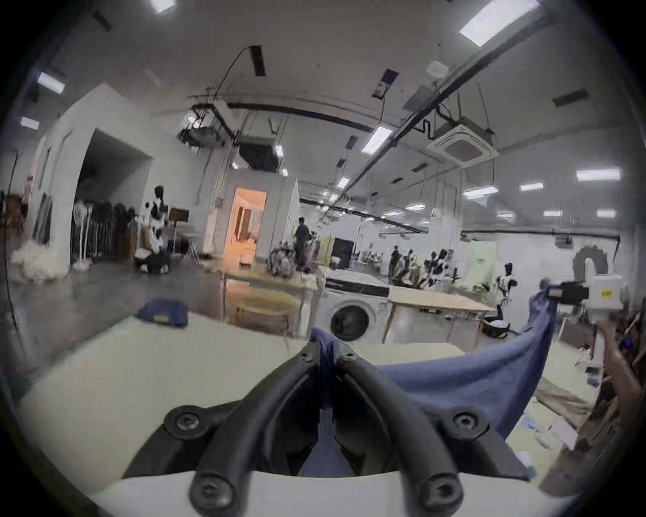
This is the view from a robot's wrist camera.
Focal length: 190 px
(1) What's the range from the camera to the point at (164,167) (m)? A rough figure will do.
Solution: about 3.41 m
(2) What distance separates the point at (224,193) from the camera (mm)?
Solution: about 5814 mm
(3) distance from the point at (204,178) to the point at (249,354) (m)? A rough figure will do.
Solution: about 6.27 m
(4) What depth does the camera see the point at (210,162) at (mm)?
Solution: about 4997 mm
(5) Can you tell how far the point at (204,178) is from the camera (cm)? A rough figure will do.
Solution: about 502 cm
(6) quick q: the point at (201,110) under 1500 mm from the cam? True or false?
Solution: false
